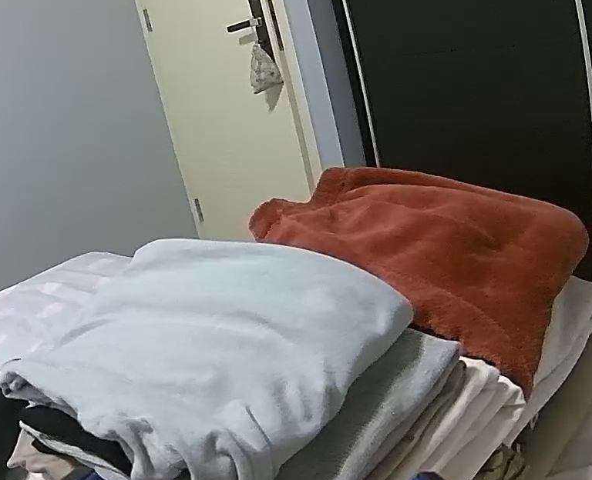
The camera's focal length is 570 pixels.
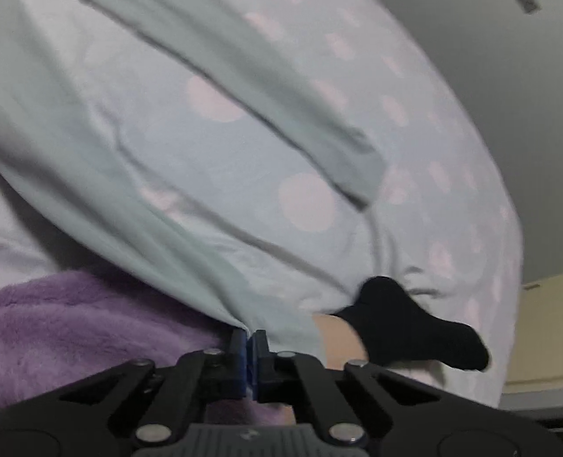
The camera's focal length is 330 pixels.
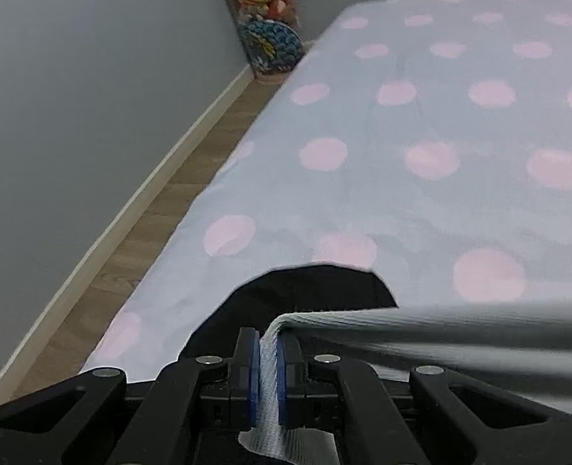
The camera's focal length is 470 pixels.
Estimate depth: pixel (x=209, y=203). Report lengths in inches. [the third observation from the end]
88.5 in
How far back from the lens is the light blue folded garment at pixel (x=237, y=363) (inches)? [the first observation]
11.5 in
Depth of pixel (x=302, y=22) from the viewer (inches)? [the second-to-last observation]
19.5 in
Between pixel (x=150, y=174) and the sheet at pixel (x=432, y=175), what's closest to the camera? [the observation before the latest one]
Pixel (x=150, y=174)
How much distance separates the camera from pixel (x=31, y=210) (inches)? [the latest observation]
46.7 in
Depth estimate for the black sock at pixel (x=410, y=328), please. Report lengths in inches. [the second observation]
13.6 in
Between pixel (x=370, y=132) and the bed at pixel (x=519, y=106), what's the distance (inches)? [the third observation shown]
8.6 in
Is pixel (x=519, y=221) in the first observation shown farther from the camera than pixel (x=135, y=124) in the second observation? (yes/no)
Yes
